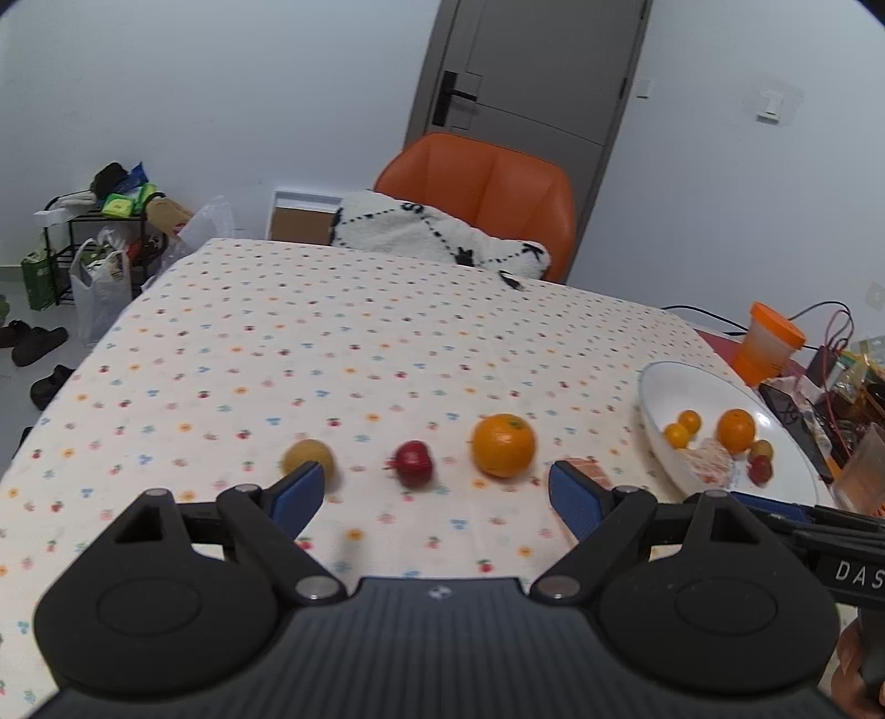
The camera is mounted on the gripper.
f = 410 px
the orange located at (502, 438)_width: 3.7cm
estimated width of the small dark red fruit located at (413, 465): 2.0cm
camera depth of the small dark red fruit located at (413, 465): 21.3cm
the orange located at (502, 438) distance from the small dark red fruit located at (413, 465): 5.3cm
